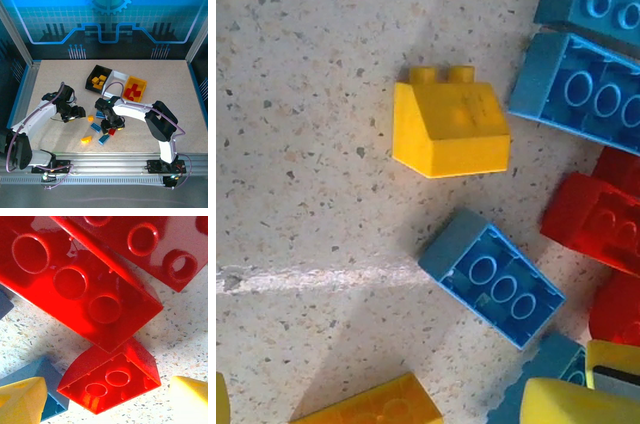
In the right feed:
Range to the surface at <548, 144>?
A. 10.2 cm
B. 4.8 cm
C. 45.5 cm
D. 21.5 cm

D. 21.5 cm

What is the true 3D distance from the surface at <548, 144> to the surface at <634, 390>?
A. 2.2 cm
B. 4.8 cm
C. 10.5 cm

C. 10.5 cm

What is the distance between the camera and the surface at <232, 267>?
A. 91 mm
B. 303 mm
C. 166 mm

C. 166 mm

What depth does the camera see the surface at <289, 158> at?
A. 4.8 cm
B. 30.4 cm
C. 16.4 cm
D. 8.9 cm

C. 16.4 cm

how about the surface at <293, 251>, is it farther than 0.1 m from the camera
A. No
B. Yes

B. Yes

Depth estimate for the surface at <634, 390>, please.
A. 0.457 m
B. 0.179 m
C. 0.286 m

B. 0.179 m

